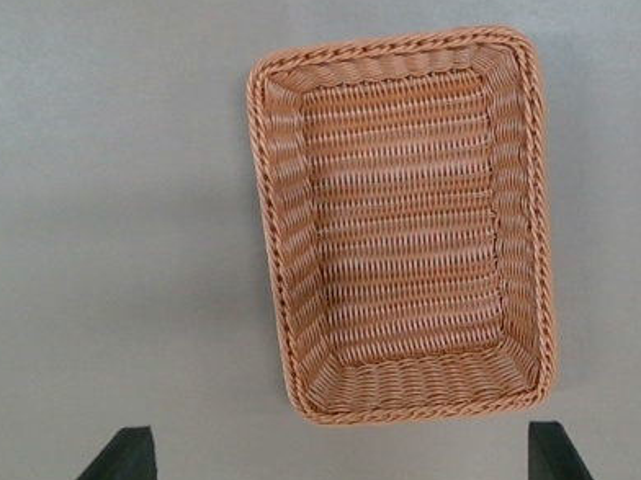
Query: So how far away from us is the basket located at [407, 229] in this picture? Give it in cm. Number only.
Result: 59.6
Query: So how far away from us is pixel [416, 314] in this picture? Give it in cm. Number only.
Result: 61.6
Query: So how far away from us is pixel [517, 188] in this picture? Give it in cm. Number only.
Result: 53.5
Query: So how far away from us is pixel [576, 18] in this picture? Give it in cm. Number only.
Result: 53.1
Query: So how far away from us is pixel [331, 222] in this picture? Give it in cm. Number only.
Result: 60.5
